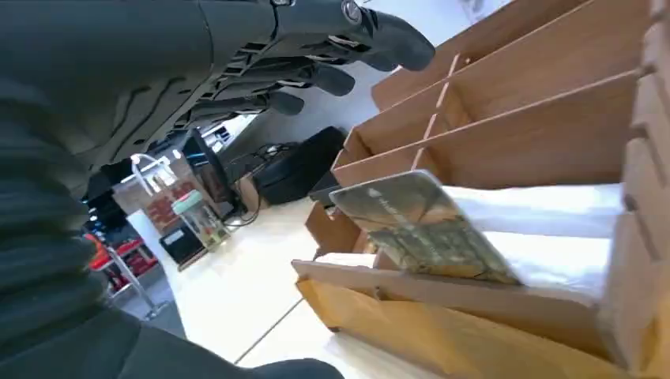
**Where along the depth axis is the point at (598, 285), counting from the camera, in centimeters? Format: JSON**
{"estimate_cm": 10}

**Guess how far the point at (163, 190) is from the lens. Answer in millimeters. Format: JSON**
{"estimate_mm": 1320}

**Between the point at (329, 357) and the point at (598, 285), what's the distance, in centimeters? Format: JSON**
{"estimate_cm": 18}

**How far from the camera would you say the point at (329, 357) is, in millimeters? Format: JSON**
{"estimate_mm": 235}

